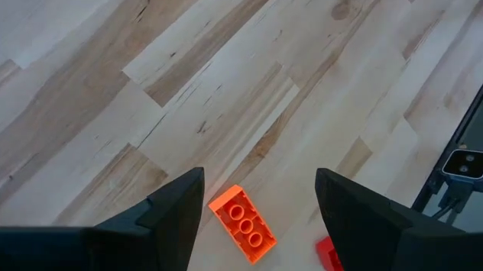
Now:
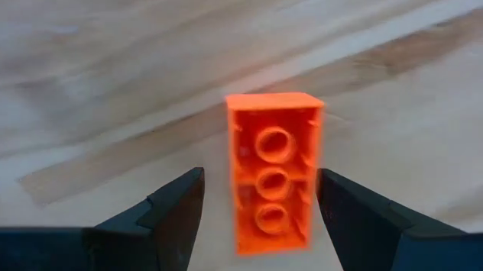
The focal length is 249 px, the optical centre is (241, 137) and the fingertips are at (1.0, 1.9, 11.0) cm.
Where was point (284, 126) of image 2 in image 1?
[236, 203]
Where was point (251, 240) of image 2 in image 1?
[253, 254]
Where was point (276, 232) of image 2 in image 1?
[260, 244]
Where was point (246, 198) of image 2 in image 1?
[238, 240]
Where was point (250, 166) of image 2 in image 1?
[233, 225]
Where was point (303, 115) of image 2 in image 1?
[239, 195]
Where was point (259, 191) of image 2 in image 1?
[243, 232]
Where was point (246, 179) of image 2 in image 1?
[235, 231]
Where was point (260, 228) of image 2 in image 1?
[253, 246]
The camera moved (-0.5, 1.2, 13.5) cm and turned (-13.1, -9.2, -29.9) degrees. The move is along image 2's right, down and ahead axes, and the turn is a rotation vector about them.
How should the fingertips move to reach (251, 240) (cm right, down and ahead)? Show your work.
In image 1: (253, 254)
Lens distortion: small
With the camera's turn undone = (253, 254) rotated by (13.1, 9.2, 29.9) degrees = (247, 194)
Shift in y = 194 - 240 = -46 px
Pixels from centre = 194 - 137 = 57 px
Depth = (focal length · move down - pixels from centre · move ahead) / shift = (249 · 1.2 - 57 · 13.5) / (-46) = (298.8 - 769.5) / (-46) = -470.7 / (-46) = 10.2 cm
Right of the camera = (x - centre x) · depth / focal length = (251 - 241) · 10.2 / 249 = 0.4 cm
Down from the camera = (y - centre y) · depth / focal length = (240 - 137) · 10.2 / 249 = 4.2 cm
From the fingertips = (right, down, depth) - fingertips = (0.4, 4.2, 10.2) - (1.0, 1.9, 11.0) = (-0.6, 2.3, -0.8) cm
Between the fingers? no
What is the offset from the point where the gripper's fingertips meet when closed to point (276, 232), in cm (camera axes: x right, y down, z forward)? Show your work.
In image 1: (260, 244)
Lens distortion: small
With the camera's turn undone = (260, 244) rotated by (13.1, 9.2, 29.9) degrees = (258, 190)
Shift in y = 190 - 232 = -42 px
Pixels from centre = 190 - 137 = 53 px
Depth = (focal length · move down - pixels from centre · move ahead) / shift = (249 · 1.2 - 53 · 13.5) / (-42) = (298.8 - 715.5) / (-42) = -416.7 / (-42) = 9.9 cm
Right of the camera = (x - centre x) · depth / focal length = (276 - 241) · 9.9 / 249 = 1.4 cm
Down from the camera = (y - centre y) · depth / focal length = (232 - 137) · 9.9 / 249 = 3.8 cm
From the fingertips = (right, down, depth) - fingertips = (1.4, 3.8, 9.9) - (1.0, 1.9, 11.0) = (0.4, 1.9, -1.1) cm
Between the fingers? maybe
